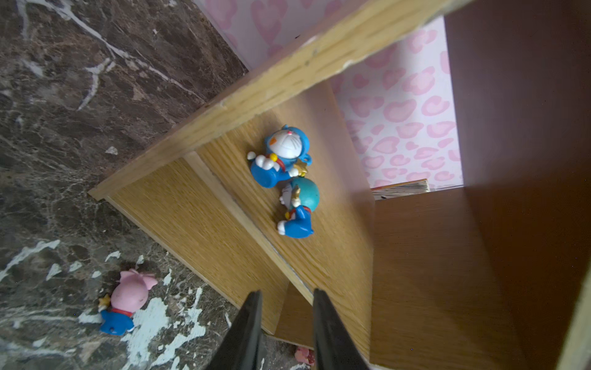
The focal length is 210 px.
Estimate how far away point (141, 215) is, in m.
0.214
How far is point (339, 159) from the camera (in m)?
0.293
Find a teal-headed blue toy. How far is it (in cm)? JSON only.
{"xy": [300, 194], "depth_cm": 14.2}
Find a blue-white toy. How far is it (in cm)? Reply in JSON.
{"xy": [274, 167], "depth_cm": 13.2}
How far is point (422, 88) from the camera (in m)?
0.472
